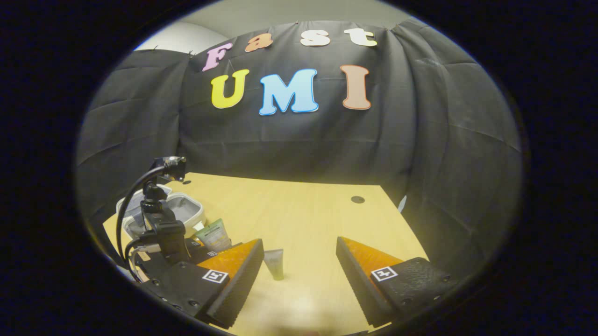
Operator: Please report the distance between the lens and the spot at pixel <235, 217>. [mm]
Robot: 427 mm
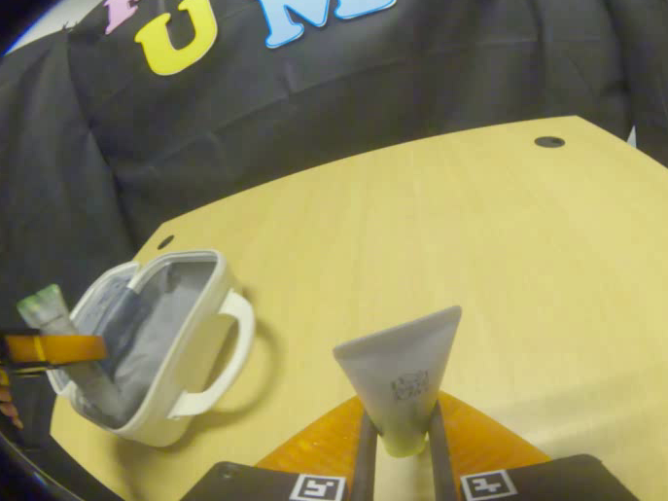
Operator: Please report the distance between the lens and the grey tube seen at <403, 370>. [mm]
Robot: 86 mm
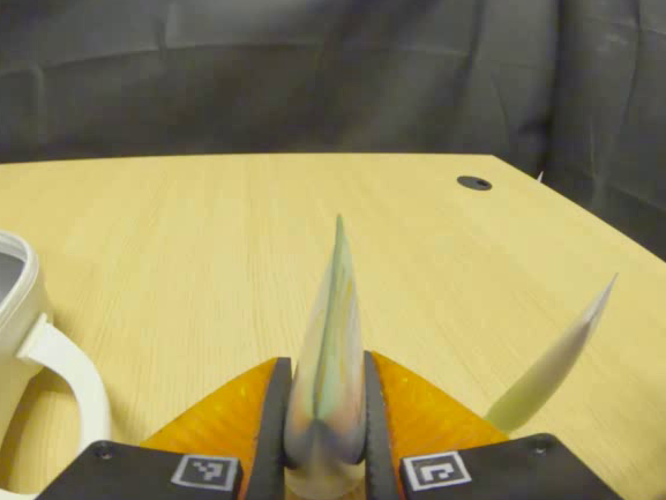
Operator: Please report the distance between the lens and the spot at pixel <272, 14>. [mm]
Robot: 618 mm
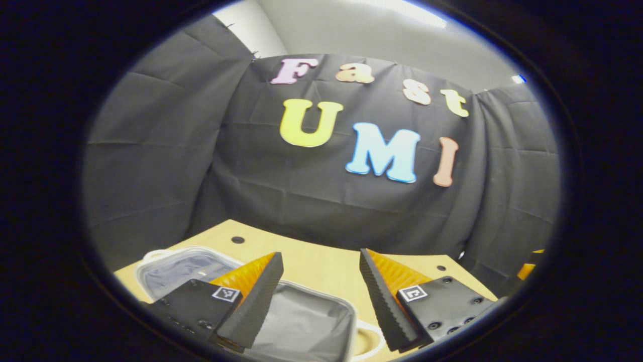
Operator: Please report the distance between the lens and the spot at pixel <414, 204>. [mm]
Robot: 808 mm
